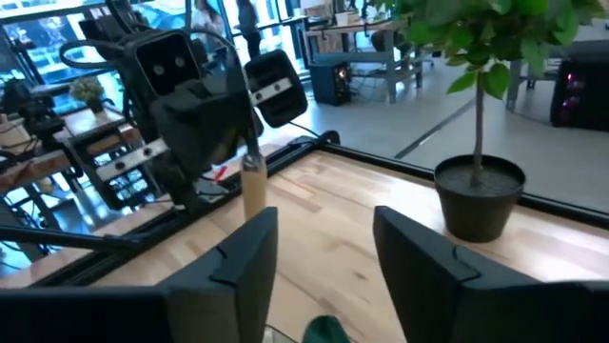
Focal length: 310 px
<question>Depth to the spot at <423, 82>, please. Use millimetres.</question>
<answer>Estimated at 3972 mm.</answer>
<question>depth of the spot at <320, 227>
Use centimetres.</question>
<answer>It's 56.9 cm away.</answer>
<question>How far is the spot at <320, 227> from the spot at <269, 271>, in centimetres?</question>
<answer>approx 48.8 cm</answer>
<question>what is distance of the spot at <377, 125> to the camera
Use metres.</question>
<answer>About 3.092 m.</answer>
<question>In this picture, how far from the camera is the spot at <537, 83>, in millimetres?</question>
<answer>3161 mm from the camera.</answer>
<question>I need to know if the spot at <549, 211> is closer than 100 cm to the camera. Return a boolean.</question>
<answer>True</answer>
